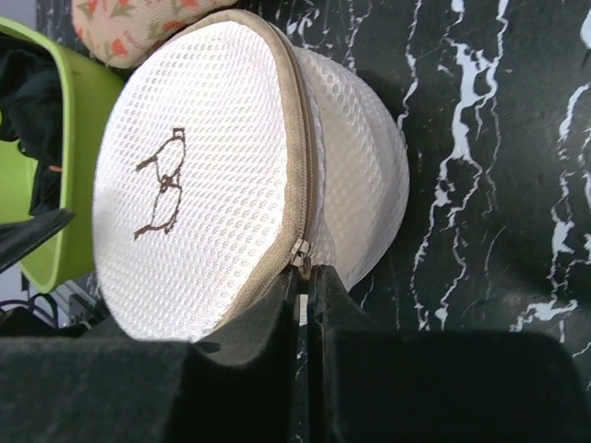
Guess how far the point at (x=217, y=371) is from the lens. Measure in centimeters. Maybe 4.3 centimeters.
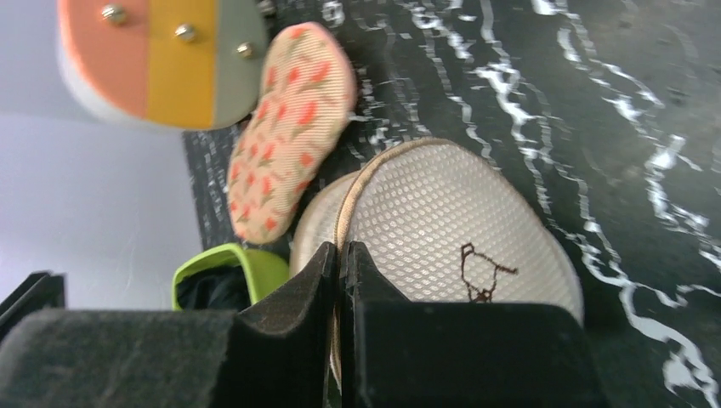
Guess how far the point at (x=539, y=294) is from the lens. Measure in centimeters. Maybe 18.9 centimeters.
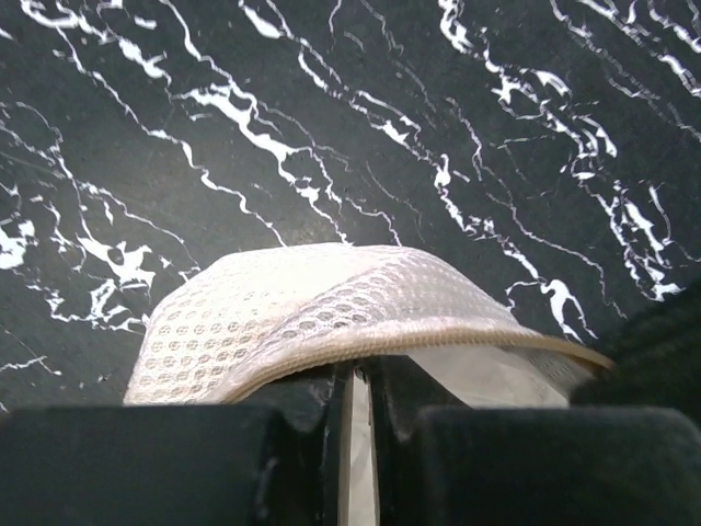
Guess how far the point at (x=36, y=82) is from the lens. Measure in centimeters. Maybe 24.4 centimeters.
